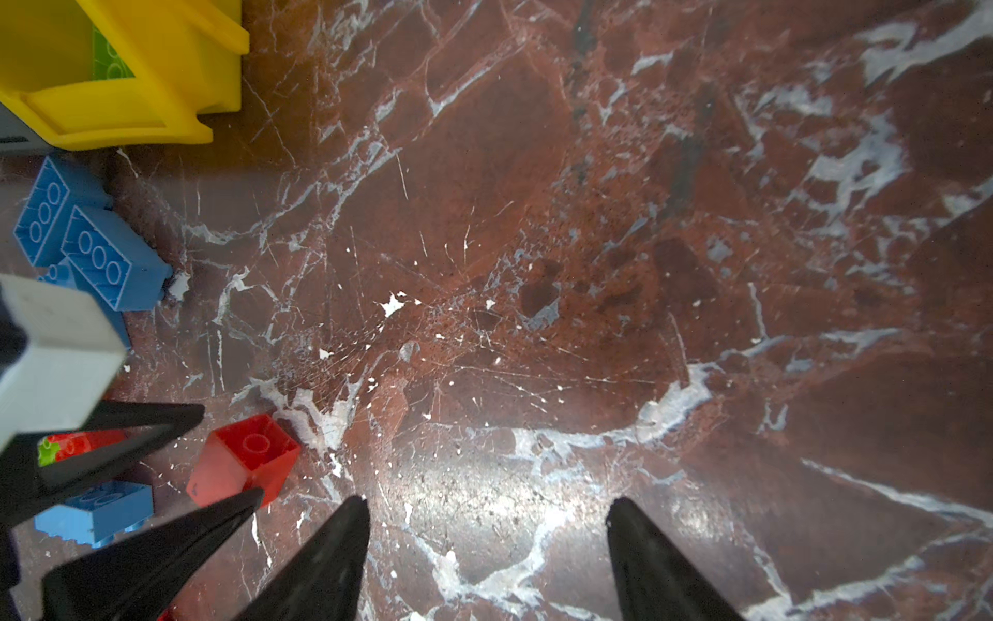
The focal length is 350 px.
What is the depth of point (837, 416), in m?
0.12
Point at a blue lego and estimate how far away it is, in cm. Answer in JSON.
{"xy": [111, 509], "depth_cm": 22.3}
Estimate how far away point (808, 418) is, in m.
0.13
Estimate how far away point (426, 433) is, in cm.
17.6
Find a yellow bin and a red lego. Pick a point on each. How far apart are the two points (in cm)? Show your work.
Yellow bin: at (181, 42), depth ≈ 16.4 cm
Red lego: at (250, 454), depth ≈ 17.7 cm
Offset in the image plane ≈ 18.7 cm
Depth offset = 17.7 - 16.4 = 1.3 cm
Total distance = √(offset in the image plane² + depth offset²) = √(18.7² + 1.3²) = 18.7 cm
